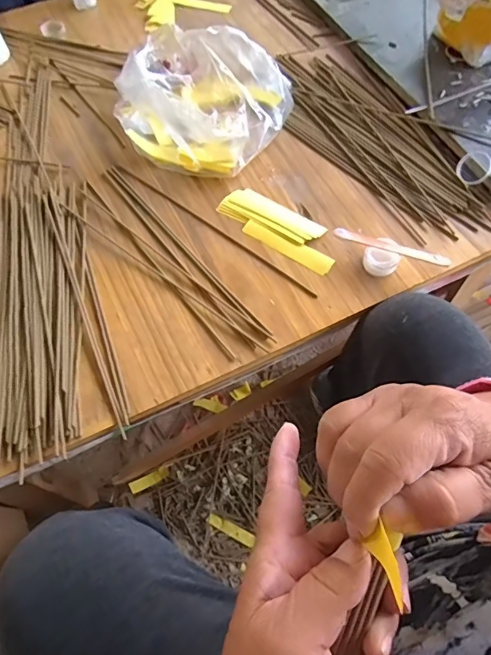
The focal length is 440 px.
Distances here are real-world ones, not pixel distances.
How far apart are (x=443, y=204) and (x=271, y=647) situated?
493mm

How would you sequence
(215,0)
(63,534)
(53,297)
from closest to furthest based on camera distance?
(63,534) < (53,297) < (215,0)

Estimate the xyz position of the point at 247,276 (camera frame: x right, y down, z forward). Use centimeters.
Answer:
(0.2, -5.6, 48.9)

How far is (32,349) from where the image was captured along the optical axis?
0.451 m

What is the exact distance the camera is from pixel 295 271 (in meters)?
0.490

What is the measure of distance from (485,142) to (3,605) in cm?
67.8

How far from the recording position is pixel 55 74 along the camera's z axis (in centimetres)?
66.3

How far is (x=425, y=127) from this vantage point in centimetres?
56.7

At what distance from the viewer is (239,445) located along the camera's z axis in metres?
0.826

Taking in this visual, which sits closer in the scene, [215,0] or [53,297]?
[53,297]

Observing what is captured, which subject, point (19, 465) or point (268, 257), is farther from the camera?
point (268, 257)

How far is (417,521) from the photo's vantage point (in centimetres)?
18.0

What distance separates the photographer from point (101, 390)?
1.427 ft

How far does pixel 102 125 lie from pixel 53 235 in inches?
8.08

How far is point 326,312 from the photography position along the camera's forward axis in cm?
46.8

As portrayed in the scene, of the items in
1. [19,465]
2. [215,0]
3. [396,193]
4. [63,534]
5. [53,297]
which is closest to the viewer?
[63,534]

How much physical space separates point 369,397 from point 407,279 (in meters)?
0.297

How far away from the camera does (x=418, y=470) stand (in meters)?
0.178

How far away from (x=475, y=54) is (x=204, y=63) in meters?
0.368

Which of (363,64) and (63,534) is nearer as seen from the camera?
(63,534)

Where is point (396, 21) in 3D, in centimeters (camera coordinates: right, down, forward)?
(23.3, -47.1, 67.9)

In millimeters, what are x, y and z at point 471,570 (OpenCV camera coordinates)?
(128, 137, 249)

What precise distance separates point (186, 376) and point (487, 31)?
579mm
